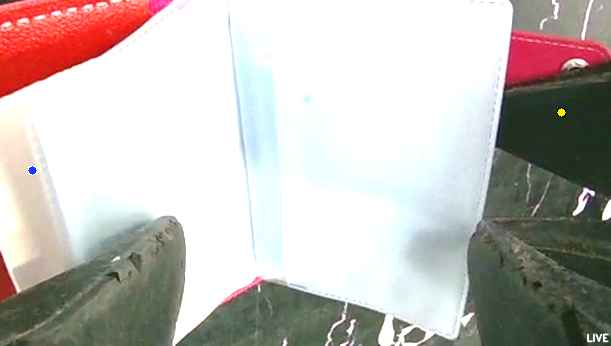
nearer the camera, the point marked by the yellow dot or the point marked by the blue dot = point marked by the blue dot
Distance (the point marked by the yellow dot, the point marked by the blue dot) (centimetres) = 15.8
